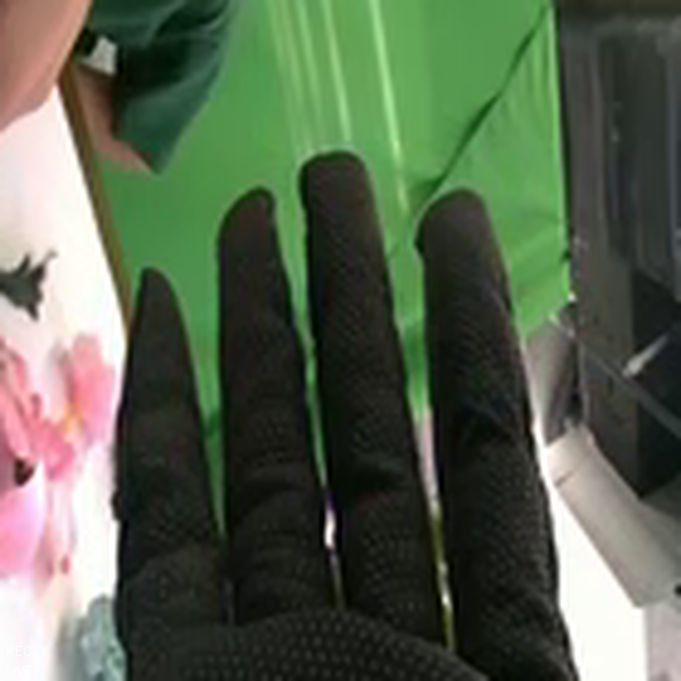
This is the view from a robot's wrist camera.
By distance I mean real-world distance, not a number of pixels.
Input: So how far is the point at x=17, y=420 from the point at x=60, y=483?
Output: 26 millimetres
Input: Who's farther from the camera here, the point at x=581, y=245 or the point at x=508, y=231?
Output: the point at x=581, y=245
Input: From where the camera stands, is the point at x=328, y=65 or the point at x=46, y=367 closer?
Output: the point at x=46, y=367
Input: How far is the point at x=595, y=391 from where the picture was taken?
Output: 2087 millimetres
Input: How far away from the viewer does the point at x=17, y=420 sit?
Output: 232 millimetres
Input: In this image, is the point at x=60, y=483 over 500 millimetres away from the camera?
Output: no
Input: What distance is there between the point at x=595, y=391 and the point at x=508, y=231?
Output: 1051 millimetres
